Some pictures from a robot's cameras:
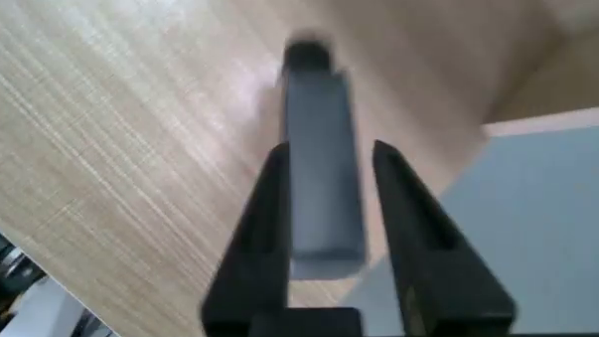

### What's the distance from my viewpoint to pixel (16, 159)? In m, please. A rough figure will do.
0.21 m

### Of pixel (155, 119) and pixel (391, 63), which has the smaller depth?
pixel (155, 119)

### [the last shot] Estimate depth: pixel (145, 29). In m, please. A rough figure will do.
0.23 m

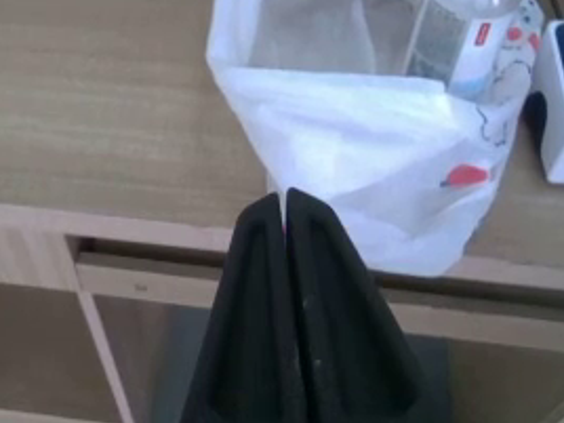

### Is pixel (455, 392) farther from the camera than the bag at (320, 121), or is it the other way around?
pixel (455, 392)

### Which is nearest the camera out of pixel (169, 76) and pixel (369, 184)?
pixel (369, 184)

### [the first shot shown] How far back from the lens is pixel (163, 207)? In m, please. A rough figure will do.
0.23 m

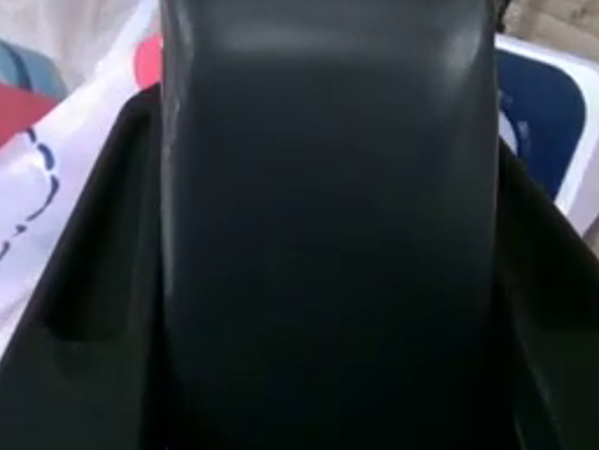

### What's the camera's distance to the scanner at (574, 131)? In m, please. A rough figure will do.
0.17 m

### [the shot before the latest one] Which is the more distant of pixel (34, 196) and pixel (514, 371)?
pixel (514, 371)

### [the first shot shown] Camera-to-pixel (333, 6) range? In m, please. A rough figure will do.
0.27 m

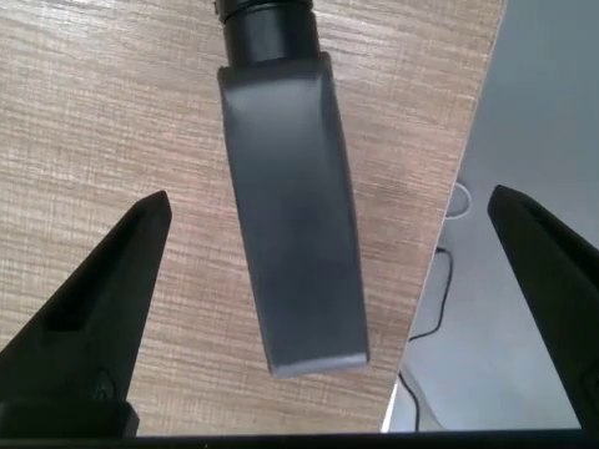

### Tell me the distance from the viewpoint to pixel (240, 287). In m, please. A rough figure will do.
0.19 m

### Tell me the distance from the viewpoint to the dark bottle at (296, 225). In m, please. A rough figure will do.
0.12 m

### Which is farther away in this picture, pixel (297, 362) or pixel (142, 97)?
pixel (142, 97)

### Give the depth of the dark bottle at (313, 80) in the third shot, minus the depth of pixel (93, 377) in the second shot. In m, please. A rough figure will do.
-0.92 m

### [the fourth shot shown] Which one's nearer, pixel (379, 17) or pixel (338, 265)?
pixel (338, 265)

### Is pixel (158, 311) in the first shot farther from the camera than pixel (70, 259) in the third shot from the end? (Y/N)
N

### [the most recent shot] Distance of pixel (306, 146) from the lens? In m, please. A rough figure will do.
0.12 m

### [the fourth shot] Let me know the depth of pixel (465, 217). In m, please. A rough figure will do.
1.04 m

